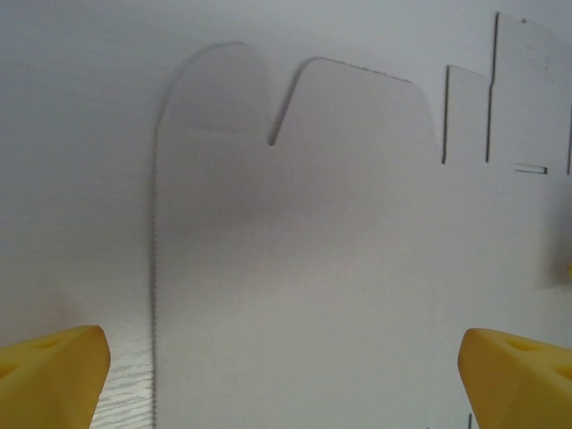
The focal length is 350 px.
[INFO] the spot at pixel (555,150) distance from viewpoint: 0.270 m.
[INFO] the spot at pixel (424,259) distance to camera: 0.192 m.
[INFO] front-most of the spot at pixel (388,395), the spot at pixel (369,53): The spot at pixel (369,53).
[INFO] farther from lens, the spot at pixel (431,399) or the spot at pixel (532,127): The spot at pixel (532,127).
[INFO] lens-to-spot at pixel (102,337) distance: 0.092 m.
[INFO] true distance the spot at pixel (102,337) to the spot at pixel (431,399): 0.194 m.
